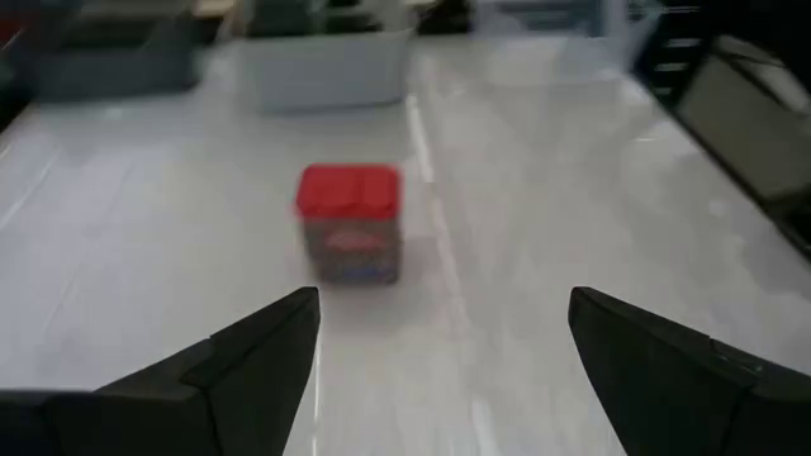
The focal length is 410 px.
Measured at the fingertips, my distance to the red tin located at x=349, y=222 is 0.149 m.
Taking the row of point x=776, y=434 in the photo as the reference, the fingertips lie above it.
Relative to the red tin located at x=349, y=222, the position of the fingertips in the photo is lower.
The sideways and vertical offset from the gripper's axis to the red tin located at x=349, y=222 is 0.047 m to the left and 0.024 m down.
